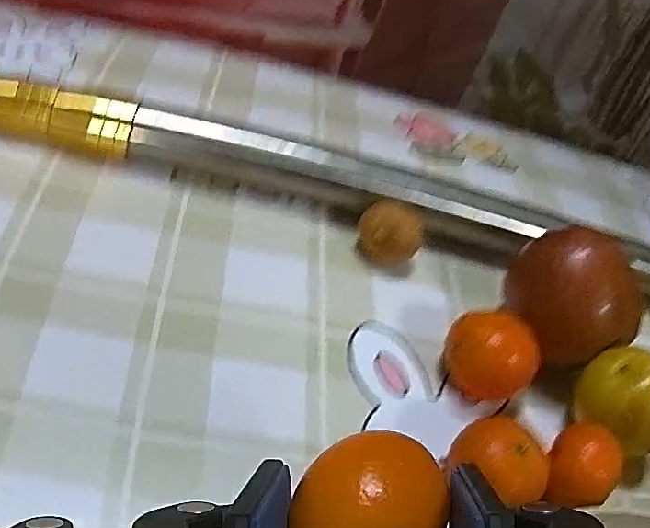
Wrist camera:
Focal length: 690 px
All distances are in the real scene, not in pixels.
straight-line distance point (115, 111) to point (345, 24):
35.9 centimetres.
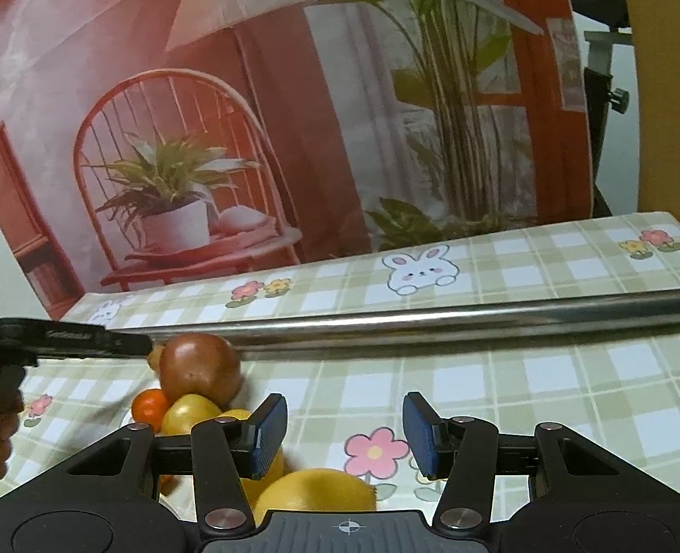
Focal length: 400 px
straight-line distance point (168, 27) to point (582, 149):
66.0 centimetres.
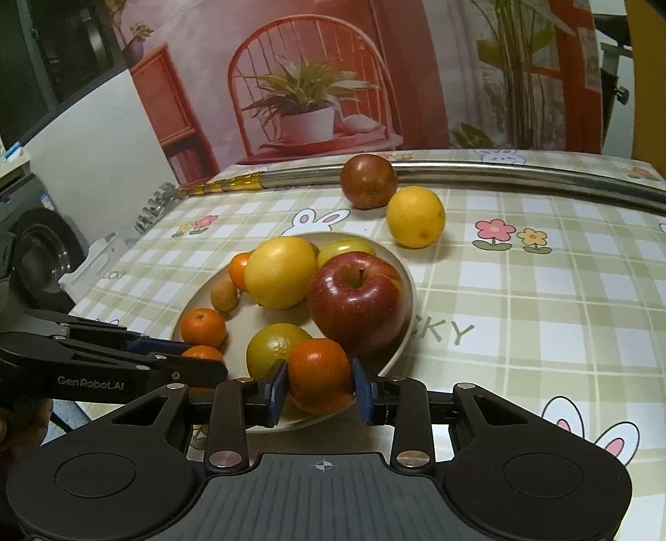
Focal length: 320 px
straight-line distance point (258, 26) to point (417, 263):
68.6 centimetres.
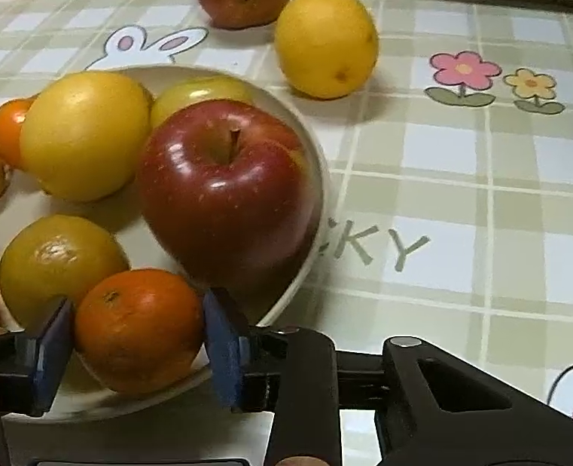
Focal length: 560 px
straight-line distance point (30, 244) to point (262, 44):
22.4 centimetres.
